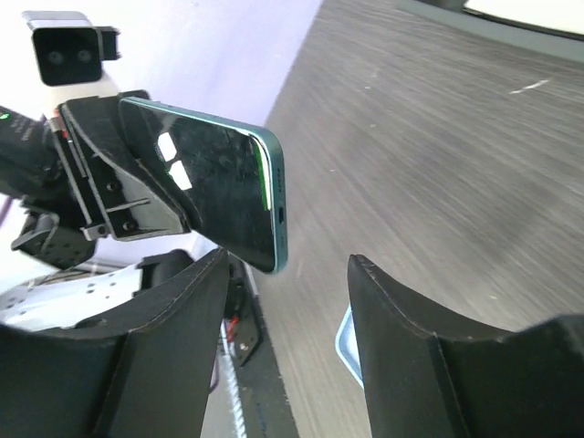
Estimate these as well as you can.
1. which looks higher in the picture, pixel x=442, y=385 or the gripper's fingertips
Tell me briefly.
In the picture, the gripper's fingertips appear higher than pixel x=442, y=385.
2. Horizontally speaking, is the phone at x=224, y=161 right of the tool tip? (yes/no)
No.
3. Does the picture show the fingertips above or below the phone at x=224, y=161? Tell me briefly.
The fingertips appear below the phone at x=224, y=161 in the picture.
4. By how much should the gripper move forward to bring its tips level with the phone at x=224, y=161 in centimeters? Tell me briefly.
Approximately 4.2 cm.
